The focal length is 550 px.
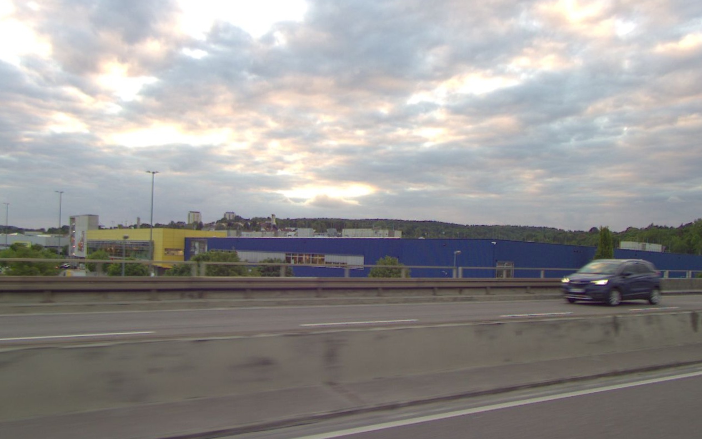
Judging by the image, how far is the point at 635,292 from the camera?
19811 mm

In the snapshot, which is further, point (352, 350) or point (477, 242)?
point (477, 242)

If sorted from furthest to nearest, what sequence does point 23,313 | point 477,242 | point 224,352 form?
point 477,242, point 23,313, point 224,352

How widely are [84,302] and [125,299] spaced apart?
1.02m

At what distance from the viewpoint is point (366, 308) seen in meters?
15.4

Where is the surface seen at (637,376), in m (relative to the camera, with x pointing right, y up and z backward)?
(3.96, -2.09, -7.67)

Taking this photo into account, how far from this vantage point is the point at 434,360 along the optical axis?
6.83 meters

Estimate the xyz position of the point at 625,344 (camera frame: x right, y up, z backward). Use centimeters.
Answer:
(455, -199, -924)

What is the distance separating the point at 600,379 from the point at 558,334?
978 mm

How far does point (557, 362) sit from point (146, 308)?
970 centimetres

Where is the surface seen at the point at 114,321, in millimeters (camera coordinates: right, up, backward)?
(-4799, -1963, -10692)

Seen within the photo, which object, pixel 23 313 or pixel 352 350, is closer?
pixel 352 350

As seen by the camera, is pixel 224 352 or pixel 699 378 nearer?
pixel 224 352

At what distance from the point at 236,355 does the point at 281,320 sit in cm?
623

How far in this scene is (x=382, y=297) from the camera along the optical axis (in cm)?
1759

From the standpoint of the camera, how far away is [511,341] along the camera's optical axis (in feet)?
25.3

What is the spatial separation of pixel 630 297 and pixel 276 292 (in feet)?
41.1

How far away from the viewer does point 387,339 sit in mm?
6531

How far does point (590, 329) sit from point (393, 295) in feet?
32.4

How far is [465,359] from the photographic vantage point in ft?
23.4

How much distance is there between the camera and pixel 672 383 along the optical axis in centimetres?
732

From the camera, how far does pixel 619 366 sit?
315 inches

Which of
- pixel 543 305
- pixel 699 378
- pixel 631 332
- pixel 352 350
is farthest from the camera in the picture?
pixel 543 305
